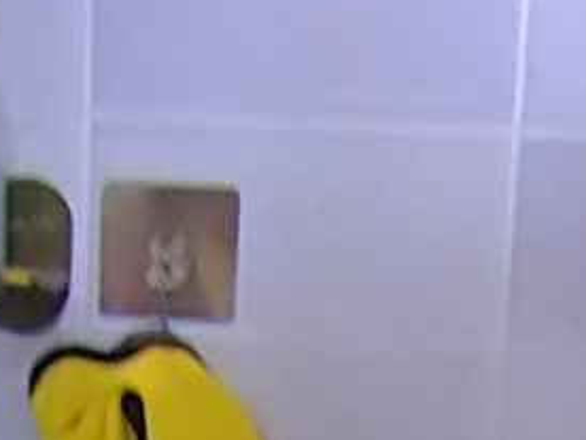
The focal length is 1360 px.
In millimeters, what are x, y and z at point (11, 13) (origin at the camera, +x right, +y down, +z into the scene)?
(-137, -100, 655)

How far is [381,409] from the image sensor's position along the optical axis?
0.679 metres

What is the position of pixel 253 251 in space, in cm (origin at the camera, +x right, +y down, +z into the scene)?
(-2.0, 1.6, 67.8)

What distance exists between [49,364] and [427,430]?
7.56 inches

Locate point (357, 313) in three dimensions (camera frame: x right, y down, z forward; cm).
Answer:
(3.2, 4.6, 67.7)

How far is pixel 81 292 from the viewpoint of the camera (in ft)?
2.243

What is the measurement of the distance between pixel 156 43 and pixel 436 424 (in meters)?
0.235

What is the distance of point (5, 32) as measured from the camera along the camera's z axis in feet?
2.148

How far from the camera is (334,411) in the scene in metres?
0.683

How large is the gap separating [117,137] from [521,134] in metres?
0.198

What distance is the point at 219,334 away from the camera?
0.678 m

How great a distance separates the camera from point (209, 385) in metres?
0.621

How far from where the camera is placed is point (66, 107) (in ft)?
2.209

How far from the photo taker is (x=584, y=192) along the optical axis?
667 mm

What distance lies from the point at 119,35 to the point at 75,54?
2.5 cm

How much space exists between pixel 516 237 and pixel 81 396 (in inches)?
8.91

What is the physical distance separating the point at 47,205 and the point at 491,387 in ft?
0.788

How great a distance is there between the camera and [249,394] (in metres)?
0.687
